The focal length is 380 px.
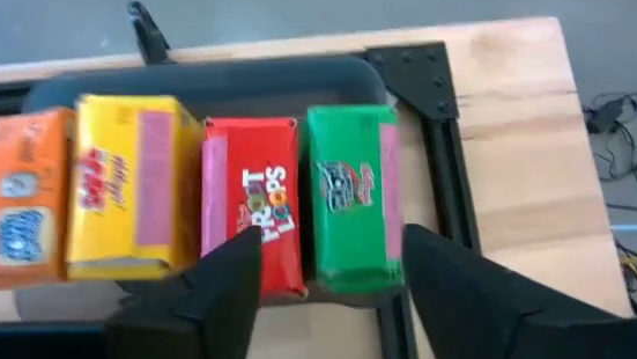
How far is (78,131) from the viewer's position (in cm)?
14.8

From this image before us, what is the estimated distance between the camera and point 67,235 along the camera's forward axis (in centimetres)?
14.4

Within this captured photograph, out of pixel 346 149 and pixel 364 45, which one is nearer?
pixel 346 149

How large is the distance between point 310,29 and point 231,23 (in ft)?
0.85

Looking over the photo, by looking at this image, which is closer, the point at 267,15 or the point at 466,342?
the point at 466,342

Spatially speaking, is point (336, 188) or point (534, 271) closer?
point (336, 188)

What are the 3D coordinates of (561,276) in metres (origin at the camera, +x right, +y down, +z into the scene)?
(0.175, 0.070, 0.276)

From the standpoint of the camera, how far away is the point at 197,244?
0.16 meters

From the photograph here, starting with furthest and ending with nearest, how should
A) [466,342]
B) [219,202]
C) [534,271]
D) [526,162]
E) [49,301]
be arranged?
[526,162] → [534,271] → [49,301] → [219,202] → [466,342]

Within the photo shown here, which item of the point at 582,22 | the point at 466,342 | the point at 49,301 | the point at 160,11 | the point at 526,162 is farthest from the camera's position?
the point at 582,22

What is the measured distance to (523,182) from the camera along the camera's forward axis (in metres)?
0.29

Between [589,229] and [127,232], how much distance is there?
0.32 meters

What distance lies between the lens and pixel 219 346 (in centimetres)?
6.8

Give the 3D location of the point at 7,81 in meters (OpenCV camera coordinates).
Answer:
(-0.225, -0.071, 0.262)

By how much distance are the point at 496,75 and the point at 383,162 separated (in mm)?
209

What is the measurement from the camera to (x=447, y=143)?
279 millimetres

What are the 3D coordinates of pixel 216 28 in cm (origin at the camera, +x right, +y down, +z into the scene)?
(-33.3, -49.4, 121.5)

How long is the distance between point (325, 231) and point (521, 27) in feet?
0.92

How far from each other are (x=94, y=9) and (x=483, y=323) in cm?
148.6

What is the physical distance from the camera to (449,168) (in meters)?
0.28

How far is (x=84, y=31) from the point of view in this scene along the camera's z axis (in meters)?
1.18

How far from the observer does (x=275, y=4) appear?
1245 millimetres

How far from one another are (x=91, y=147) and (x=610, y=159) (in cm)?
148.7
